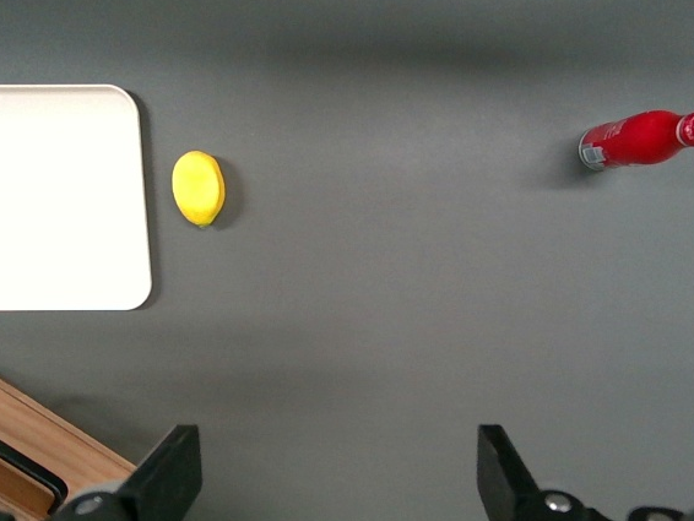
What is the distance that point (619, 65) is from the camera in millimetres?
556

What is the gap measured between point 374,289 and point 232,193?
0.212m

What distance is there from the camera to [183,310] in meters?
0.605

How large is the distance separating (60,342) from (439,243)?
50.1 cm

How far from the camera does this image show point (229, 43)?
562 millimetres

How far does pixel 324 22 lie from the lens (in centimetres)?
55.7

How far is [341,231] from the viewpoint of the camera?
0.588 m

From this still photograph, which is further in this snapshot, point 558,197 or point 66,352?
point 66,352

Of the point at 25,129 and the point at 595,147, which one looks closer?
the point at 595,147

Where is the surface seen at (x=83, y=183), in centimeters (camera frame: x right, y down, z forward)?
(-32.0, -9.4, 58.5)

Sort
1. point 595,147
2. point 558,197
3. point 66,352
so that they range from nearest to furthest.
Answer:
1. point 595,147
2. point 558,197
3. point 66,352

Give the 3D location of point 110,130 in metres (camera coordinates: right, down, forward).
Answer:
(-0.282, -0.156, 0.576)

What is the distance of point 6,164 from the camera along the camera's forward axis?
584 millimetres

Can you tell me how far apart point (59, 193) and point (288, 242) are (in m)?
0.285

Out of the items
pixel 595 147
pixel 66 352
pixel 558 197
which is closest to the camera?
pixel 595 147

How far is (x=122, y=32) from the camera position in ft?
1.848

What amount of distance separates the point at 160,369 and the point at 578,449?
56.8 cm

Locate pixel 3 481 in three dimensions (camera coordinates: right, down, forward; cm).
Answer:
(-36.3, 23.4, 50.3)

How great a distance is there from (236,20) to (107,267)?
1.109 feet

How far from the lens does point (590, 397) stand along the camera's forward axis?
24.04 inches

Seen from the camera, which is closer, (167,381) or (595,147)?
(595,147)

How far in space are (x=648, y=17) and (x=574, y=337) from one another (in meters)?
0.397

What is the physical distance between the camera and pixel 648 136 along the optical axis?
440 millimetres
